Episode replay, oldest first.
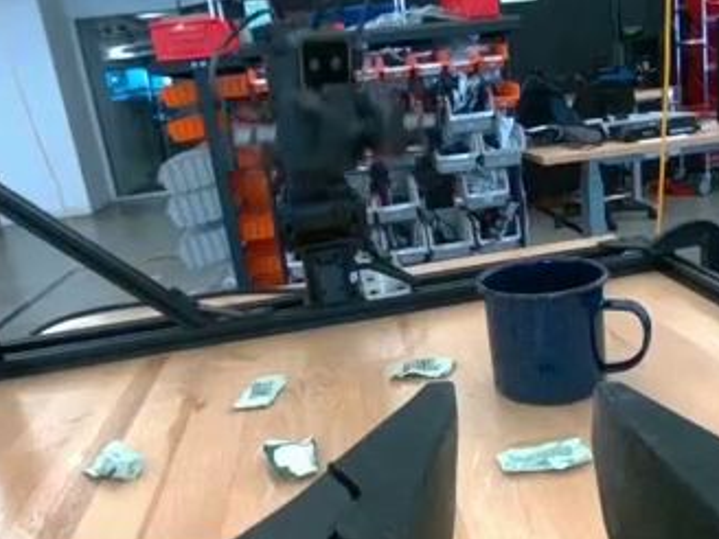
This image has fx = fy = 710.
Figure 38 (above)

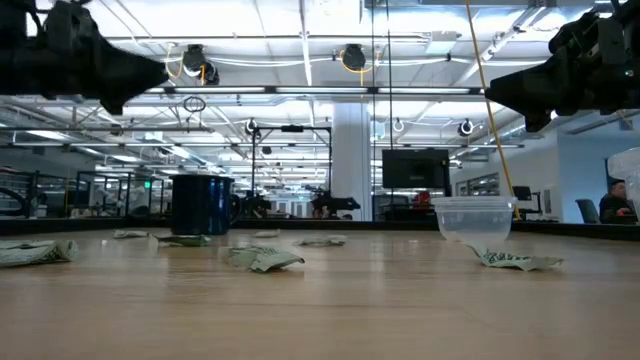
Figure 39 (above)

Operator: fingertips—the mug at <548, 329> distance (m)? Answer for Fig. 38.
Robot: Something like 0.398 metres.
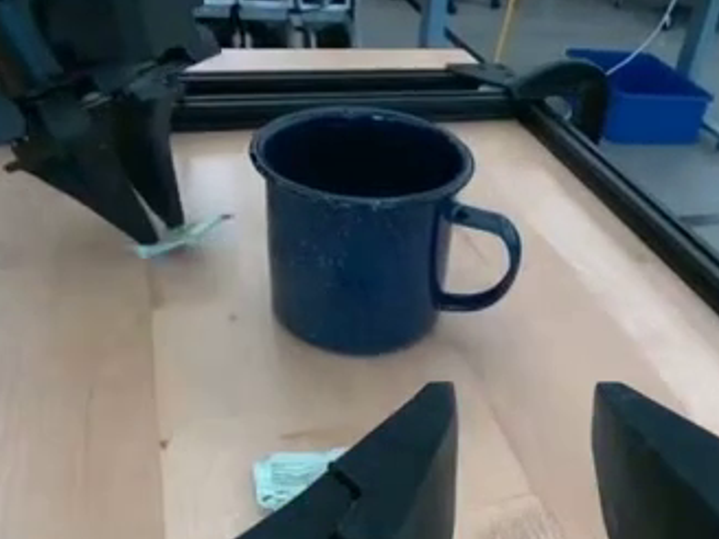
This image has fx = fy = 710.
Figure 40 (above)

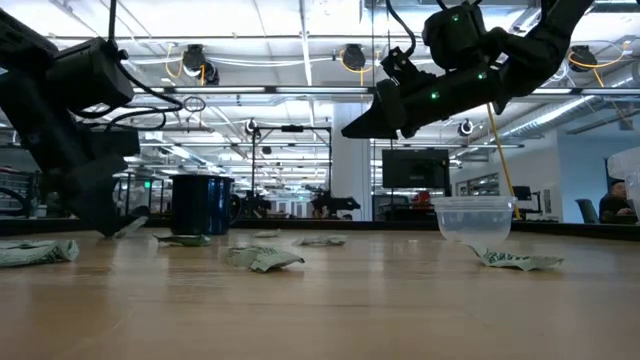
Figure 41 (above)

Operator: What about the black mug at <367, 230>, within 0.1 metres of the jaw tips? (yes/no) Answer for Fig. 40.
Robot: no
